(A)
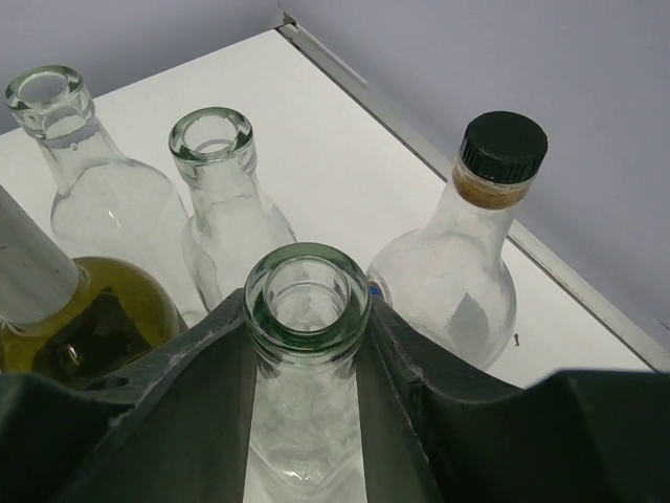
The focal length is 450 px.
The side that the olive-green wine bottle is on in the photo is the left.
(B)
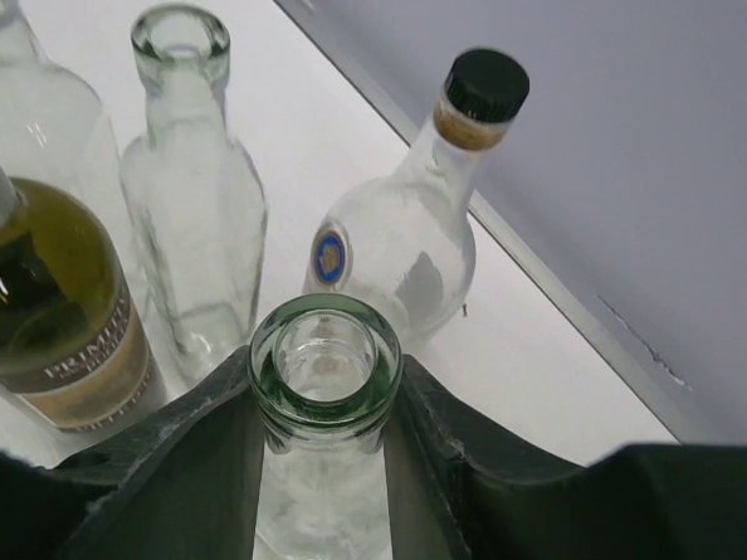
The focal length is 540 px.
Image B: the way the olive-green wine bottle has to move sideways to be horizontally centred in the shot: right.
